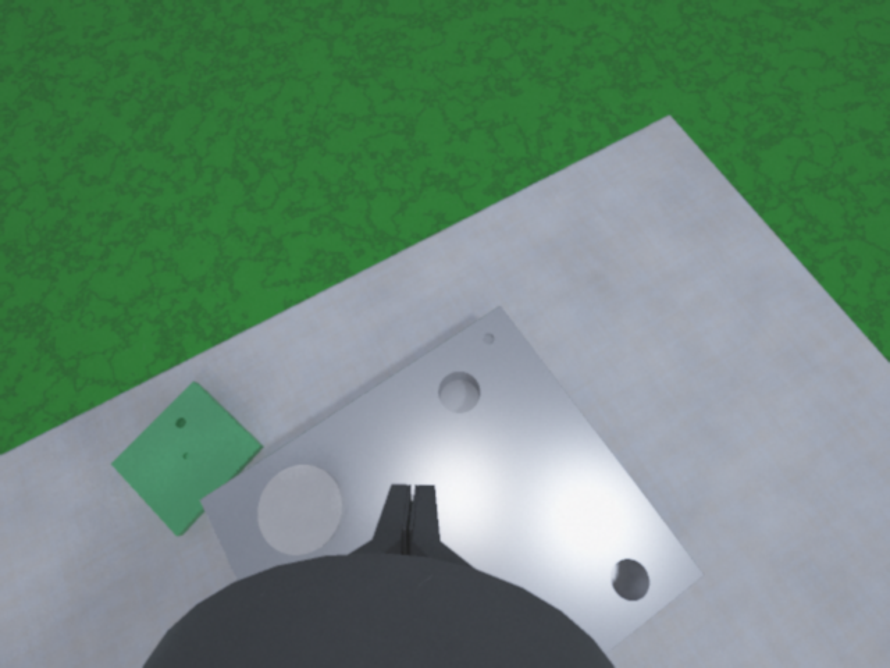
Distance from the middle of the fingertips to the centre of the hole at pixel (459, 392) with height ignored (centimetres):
6.3
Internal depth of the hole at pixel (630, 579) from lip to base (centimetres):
3.5
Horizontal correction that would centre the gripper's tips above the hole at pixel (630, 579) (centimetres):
11.5
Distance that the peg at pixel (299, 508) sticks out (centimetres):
0.8
